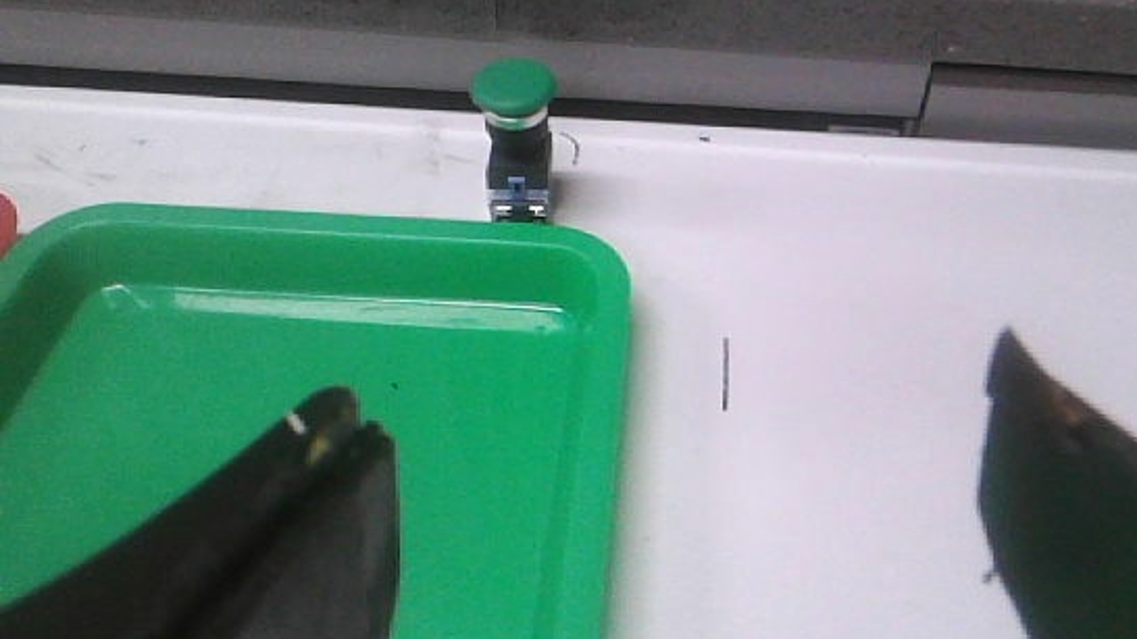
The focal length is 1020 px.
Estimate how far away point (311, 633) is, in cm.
9.5
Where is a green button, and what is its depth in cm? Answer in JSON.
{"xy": [511, 88], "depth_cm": 45.5}
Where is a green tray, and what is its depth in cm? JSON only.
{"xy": [163, 331], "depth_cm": 43.8}
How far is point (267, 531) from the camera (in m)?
0.086
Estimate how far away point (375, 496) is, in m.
0.111
